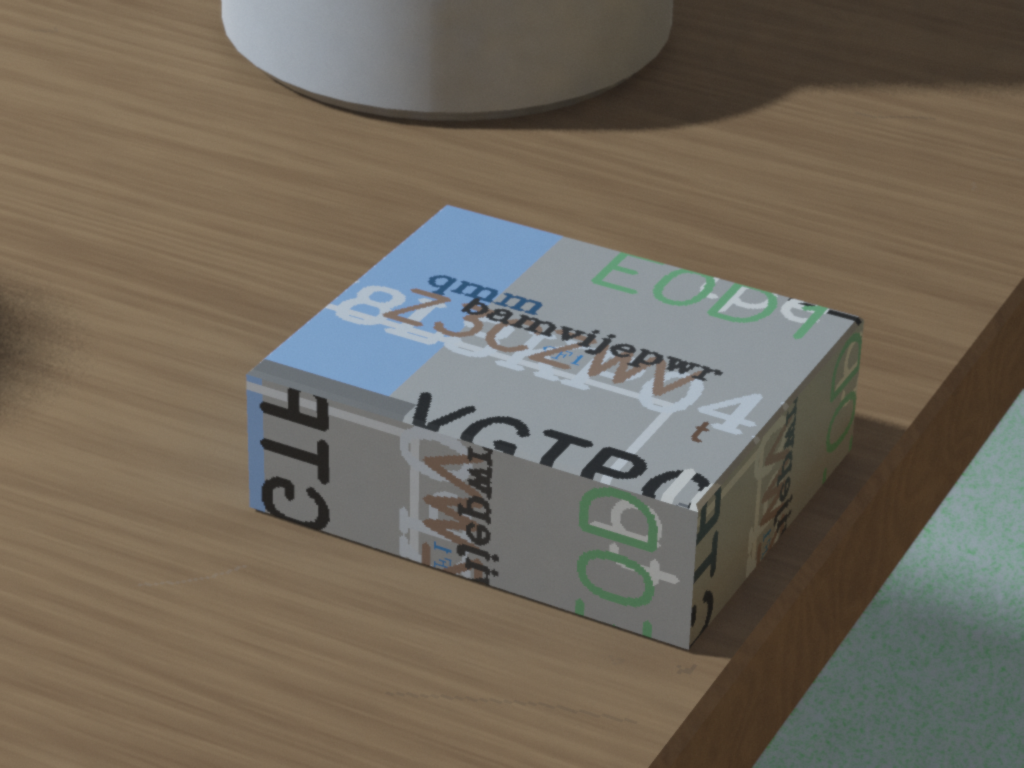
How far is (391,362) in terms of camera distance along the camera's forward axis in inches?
20.00

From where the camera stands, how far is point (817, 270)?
59.8cm

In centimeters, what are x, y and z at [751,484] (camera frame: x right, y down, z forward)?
(4.0, 1.7, 49.3)

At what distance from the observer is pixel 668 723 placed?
0.47 metres

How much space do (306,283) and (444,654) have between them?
12.5cm

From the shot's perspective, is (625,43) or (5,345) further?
(625,43)

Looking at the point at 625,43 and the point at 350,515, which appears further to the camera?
the point at 625,43

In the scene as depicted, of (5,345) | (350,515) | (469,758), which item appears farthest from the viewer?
(5,345)

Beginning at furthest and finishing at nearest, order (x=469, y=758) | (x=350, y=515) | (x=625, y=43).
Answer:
(x=625, y=43)
(x=350, y=515)
(x=469, y=758)

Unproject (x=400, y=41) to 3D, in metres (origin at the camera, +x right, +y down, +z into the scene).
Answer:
(-0.024, -0.074, 0.639)

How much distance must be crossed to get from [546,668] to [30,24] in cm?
27.1

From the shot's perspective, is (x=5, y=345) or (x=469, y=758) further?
(x=5, y=345)

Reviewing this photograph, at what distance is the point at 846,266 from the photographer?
600 mm

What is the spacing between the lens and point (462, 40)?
0.64 metres

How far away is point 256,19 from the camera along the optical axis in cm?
65.8

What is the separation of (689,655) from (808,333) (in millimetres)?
67

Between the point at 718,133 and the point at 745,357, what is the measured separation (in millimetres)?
147

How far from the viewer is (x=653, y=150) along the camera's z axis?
64.2 centimetres

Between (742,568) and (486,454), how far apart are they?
49 millimetres

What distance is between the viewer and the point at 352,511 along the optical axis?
0.51 meters

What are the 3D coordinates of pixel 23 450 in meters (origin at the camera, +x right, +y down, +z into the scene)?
(-0.088, 0.012, 0.534)

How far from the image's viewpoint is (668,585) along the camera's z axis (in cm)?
48.2

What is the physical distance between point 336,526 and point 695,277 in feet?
0.27
